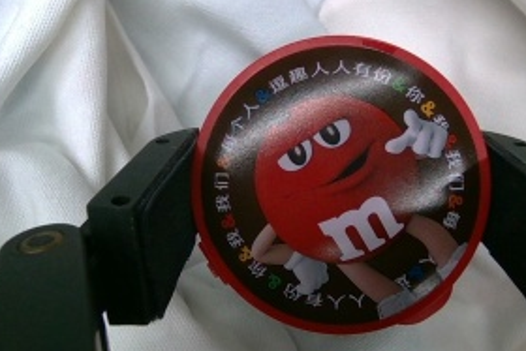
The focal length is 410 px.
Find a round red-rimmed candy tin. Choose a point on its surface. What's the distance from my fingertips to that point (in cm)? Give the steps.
Where the fingertips would meet: pixel (346, 165), depth ~ 11.2 cm
Round red-rimmed candy tin: pixel (340, 181), depth ~ 7.5 cm
Forward = object depth - fingertip depth = 7.5 - 11.2 = -3.7 cm
Right of the fingertips ~ -0.4 cm
Down from the fingertips ~ 0.2 cm
Straight-line distance = sqrt(forward**2 + right**2 + down**2) = sqrt((-3.7)**2 + (-0.4)**2 + 0.2**2) = 3.7 cm
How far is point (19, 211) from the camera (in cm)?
11.7
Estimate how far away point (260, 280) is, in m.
0.08
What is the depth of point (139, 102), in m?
0.16
